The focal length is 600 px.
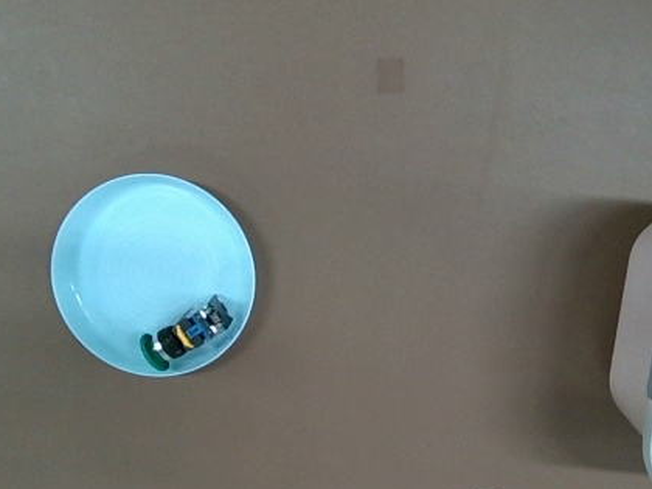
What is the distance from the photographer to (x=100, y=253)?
55.4cm

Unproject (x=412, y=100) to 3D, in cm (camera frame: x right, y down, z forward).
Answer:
(7.5, -12.4, 52.7)

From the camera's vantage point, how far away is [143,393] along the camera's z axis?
57.0cm

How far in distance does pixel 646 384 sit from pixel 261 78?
1.268ft

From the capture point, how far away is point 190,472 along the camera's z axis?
1.894 ft

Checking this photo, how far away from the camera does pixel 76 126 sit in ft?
1.782

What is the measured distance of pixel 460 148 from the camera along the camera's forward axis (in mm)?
530

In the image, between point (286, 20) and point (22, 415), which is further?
point (22, 415)

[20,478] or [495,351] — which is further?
[20,478]

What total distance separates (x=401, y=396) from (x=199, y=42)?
365mm

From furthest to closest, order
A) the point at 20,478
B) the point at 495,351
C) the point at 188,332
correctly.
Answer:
1. the point at 20,478
2. the point at 495,351
3. the point at 188,332

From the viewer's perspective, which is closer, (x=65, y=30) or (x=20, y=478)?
(x=65, y=30)

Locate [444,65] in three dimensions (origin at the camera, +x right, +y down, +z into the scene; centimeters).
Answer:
(10.2, -15.2, 52.3)

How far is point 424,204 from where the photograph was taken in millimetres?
537

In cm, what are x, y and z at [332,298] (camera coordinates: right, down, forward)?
(0.7, 5.0, 55.1)

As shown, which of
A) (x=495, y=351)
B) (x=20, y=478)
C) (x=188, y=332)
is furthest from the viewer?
(x=20, y=478)

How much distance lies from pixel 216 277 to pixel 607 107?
37.5 centimetres

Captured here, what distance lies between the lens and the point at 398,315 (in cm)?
55.0

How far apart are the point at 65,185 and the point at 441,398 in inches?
15.62

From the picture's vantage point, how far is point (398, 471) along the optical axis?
1.862ft

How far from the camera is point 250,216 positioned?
54.5 centimetres

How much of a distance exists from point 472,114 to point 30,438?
20.41 inches

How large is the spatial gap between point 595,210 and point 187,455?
44.4cm
